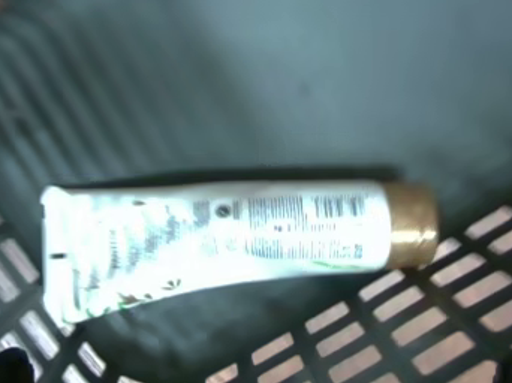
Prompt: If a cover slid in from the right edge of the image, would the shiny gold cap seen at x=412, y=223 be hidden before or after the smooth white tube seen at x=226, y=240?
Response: before

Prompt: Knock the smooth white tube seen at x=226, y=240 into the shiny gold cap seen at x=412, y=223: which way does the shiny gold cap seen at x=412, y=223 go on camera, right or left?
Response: right

